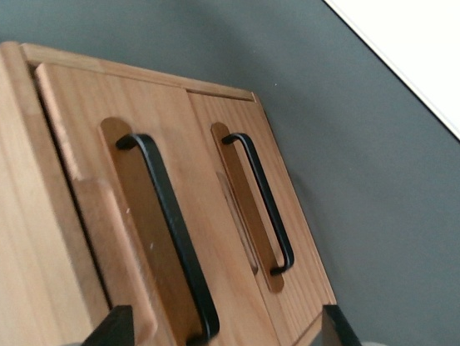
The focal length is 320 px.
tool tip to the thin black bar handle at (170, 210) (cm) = 10
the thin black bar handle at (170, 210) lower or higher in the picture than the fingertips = higher
